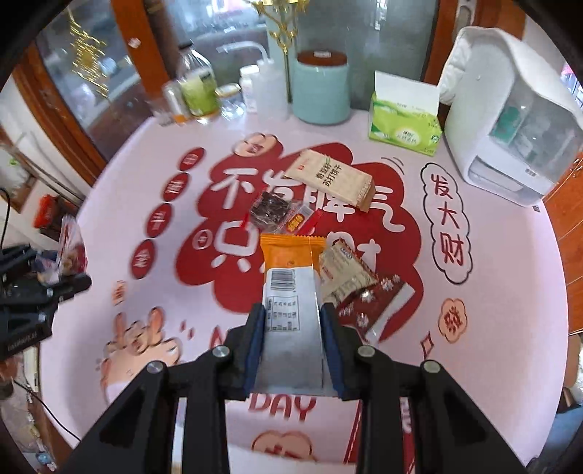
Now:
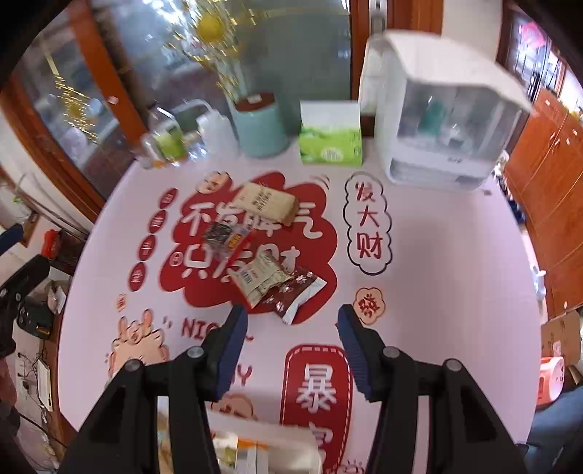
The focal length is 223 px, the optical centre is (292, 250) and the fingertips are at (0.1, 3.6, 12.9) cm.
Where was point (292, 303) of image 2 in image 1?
[380, 316]
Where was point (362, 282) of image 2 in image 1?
[447, 292]
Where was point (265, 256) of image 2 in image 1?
[341, 249]
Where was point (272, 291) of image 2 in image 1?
[350, 298]
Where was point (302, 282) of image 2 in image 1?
[389, 288]
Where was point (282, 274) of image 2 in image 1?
[367, 276]
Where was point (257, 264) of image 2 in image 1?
[331, 259]
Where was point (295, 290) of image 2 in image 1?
[382, 298]
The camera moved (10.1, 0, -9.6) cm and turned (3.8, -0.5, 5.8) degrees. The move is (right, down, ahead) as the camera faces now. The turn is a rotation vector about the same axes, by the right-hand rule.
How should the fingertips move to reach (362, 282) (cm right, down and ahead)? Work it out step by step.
In image 1: (447, 292)
Lens distortion: too large to triangulate
Estimated depth: about 32.2 cm
Right of the camera: about 10.5 cm
Down from the camera: about 4.8 cm
From the fingertips = (right, down, depth) - fingertips = (10.5, 4.8, 32.2) - (0.1, 3.6, 12.9) = (10.4, 1.2, 19.3) cm
Is that point where the fingertips would close? no
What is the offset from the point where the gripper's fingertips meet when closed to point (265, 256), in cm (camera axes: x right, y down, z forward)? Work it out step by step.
In image 1: (341, 249)
Lens distortion: small
Without the rotation = (341, 249) rotated by (-3.8, 0.5, -5.8) degrees = (343, 259)
Disparity in x = 343 - 265 = 78 px
Pixels from centre = 343 - 292 = 51 px
Depth = (focal length * move right - pixels from centre * move ahead) / disparity = (223 * 10.1 - 51 * (-9.6)) / 78 = (2252.3 - (-489.6)) / 78 = 2741.9 / 78 = 35.2 cm
Right of the camera = (x - centre x) * depth / focal length = (265 - 292) * 35.2 / 223 = -4.3 cm
Down from the camera = (y - centre y) * depth / focal length = (256 - 250) * 35.2 / 223 = 0.9 cm
From the fingertips = (right, down, depth) - fingertips = (-4.3, 0.9, 35.2) - (0.1, 3.6, 12.9) = (-4.4, -2.7, 22.3) cm
Is that point where the fingertips would close? no
